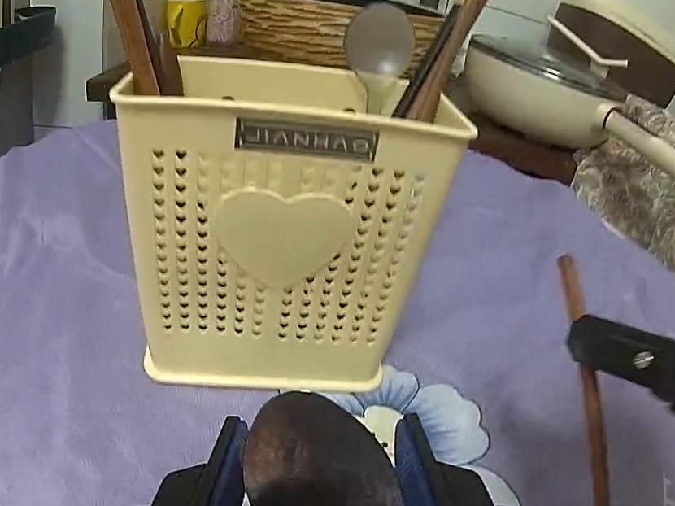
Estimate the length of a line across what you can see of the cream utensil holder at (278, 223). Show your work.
Real span ≈ 12.8 cm
Edges: (128, 215), (430, 235)
Span in the image = sqrt((430 - 128)^2 + (235 - 215)^2) = 303 px
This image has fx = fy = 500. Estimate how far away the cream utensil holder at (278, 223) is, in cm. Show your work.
Distance from the camera = focal length * real span / span in the image = 500 * 12.8 / 303 = 21.1 cm
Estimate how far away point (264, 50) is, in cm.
72.0
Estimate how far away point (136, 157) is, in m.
0.174
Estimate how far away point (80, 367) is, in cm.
25.1
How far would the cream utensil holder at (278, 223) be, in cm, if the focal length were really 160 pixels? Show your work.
Distance from the camera = focal length * real span / span in the image = 160 * 12.8 / 303 = 6.8 cm
